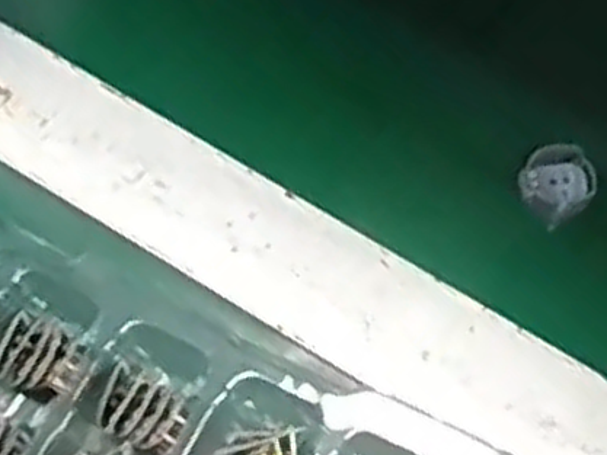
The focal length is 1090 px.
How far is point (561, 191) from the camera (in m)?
0.42
